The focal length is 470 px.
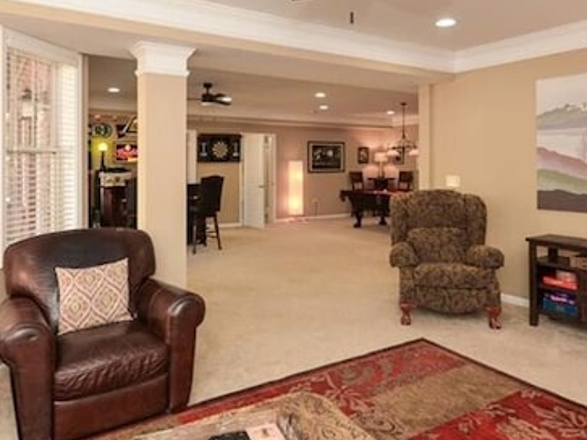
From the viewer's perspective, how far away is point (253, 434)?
5.84 feet

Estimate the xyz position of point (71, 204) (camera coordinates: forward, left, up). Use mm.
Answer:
(3892, 1817, 135)

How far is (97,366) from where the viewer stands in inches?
95.8

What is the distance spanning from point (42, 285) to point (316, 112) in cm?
835

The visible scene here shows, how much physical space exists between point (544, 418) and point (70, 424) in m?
2.48

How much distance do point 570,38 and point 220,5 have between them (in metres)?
3.00

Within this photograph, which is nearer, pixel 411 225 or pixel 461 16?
pixel 461 16

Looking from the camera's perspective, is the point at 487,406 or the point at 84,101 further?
the point at 84,101

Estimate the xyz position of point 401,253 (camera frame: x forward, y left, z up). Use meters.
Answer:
(4.24, -0.97, -0.29)

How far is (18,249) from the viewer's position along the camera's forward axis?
2.89 meters

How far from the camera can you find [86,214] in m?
4.06

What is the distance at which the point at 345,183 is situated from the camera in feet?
40.5

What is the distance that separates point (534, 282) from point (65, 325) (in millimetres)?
3605

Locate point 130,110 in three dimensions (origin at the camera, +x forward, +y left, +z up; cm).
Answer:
(885, 309, 208)

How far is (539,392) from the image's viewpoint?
294cm

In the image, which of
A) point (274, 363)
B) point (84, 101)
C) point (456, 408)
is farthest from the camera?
point (84, 101)

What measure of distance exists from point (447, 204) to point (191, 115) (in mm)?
6410

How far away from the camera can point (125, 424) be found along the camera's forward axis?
2.58 meters

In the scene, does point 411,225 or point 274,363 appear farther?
point 411,225

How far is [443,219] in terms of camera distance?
4.62 metres

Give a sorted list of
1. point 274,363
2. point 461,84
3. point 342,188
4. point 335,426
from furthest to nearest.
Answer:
1. point 342,188
2. point 461,84
3. point 274,363
4. point 335,426

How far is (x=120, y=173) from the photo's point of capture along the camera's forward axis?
26.1ft

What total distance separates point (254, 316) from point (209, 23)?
2.59 meters
